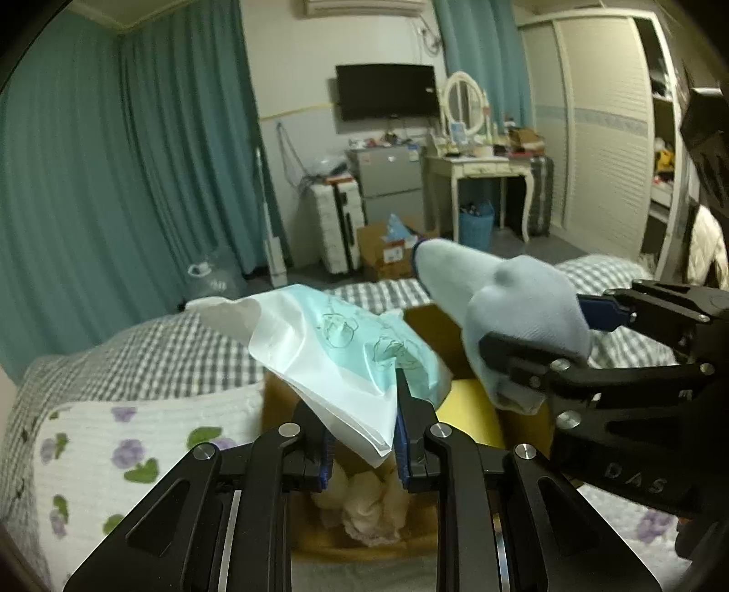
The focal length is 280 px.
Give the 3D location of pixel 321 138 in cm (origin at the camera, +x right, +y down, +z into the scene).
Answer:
(-27.1, -114.0, 164.9)

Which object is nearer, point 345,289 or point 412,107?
point 345,289

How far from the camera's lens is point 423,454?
71 millimetres

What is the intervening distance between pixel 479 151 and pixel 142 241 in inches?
91.55

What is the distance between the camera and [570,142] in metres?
1.463

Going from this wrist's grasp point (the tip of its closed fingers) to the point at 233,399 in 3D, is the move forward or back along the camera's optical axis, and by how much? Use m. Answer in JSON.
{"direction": "forward", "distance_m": 0.170}

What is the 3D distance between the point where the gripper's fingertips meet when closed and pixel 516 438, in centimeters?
17.7

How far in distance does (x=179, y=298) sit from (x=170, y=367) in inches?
69.84

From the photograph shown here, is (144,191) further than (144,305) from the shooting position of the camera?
Yes

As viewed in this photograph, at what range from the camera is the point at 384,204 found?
5.356 ft

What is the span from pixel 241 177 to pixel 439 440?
6.804ft

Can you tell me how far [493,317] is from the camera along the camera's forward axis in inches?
4.78

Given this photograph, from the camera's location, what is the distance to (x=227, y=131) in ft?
4.926

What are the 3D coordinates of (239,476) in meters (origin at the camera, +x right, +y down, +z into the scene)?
(-0.034, 0.047, 0.063)

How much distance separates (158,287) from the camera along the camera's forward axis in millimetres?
1489

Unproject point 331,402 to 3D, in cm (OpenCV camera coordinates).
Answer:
(-1.0, 3.0, 8.6)

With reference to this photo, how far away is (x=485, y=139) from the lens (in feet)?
5.704

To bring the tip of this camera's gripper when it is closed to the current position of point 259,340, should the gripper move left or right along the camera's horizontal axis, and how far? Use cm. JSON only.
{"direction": "left", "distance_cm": 3.4}

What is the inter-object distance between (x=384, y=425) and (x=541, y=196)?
237.3 centimetres

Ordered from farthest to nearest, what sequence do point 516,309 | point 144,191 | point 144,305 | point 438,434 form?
point 144,191 > point 144,305 > point 516,309 > point 438,434

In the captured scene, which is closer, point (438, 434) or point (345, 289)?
point (438, 434)

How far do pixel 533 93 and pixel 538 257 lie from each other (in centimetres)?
152.7

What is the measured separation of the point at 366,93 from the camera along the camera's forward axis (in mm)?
1485

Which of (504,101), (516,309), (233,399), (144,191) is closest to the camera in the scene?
(516,309)

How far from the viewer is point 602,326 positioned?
104 millimetres

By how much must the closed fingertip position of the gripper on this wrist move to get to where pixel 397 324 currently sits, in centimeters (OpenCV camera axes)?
(1.7, -2.6, 0.0)

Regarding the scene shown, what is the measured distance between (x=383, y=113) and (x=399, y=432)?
204.2 cm
